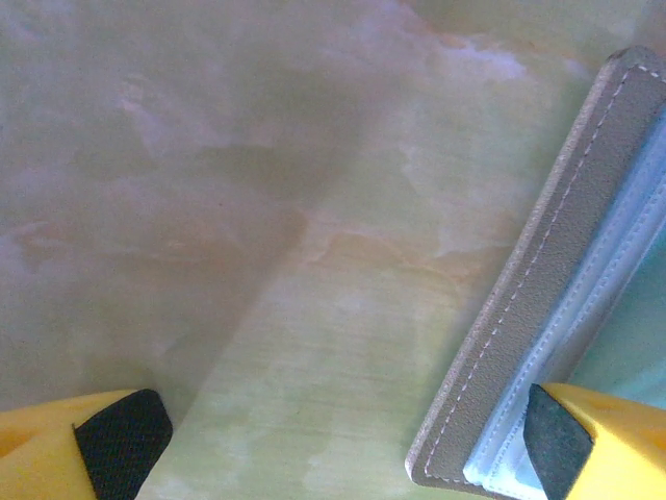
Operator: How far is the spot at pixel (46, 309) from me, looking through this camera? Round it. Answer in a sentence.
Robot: The depth is 3 inches.
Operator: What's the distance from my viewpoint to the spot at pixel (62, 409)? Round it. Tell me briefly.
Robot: Close to 3 inches.
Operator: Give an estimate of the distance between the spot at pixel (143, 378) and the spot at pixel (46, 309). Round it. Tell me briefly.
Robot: Roughly 1 inch.
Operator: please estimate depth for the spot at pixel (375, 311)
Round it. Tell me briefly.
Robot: Roughly 4 inches from the viewpoint.
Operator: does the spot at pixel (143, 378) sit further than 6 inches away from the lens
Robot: No
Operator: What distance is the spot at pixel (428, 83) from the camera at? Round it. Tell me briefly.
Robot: 3 inches, roughly.
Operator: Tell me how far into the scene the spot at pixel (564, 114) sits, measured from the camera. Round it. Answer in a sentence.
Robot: The spot at pixel (564, 114) sits about 3 inches away.
